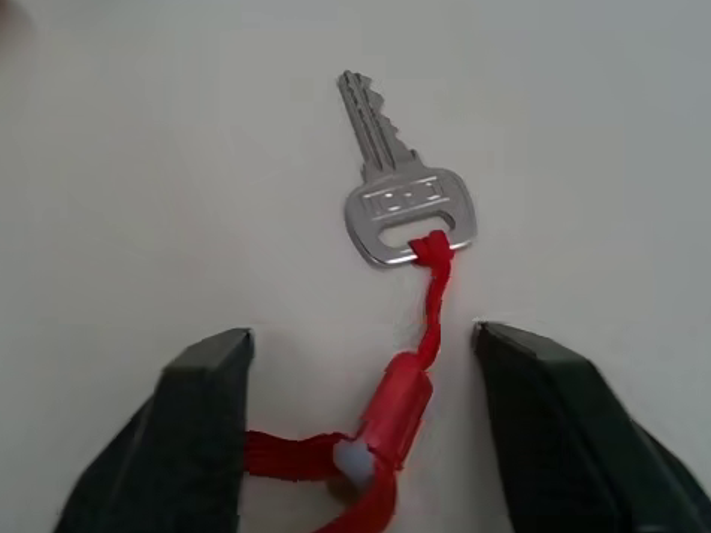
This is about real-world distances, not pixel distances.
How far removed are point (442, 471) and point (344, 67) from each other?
0.095m

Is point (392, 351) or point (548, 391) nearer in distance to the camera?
point (548, 391)

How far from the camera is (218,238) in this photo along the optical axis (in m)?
0.119

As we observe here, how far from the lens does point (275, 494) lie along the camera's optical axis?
91mm

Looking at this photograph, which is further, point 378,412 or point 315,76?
point 315,76

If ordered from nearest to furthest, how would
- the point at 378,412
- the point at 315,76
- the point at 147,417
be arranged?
the point at 147,417
the point at 378,412
the point at 315,76

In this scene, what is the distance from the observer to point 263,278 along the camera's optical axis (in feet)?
0.375

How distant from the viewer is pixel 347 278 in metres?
0.114

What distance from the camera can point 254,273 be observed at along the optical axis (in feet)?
0.377

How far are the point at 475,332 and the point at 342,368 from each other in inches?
0.98

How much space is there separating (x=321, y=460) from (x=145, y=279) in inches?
2.03

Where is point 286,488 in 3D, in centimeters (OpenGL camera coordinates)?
(-1.1, -3.5, -9.2)

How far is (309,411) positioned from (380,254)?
0.033 m

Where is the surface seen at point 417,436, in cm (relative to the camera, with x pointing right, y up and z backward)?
(1.0, -2.8, -9.5)

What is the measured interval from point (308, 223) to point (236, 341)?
0.036 metres

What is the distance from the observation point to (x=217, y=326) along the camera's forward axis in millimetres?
109

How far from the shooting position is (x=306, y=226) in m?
0.120

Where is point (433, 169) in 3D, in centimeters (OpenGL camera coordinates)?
(1.6, 2.0, -12.6)

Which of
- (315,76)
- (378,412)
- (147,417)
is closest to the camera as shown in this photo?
(147,417)

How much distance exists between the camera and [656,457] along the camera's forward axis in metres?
0.063

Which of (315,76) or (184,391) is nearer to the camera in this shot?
(184,391)

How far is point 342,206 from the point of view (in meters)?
0.122
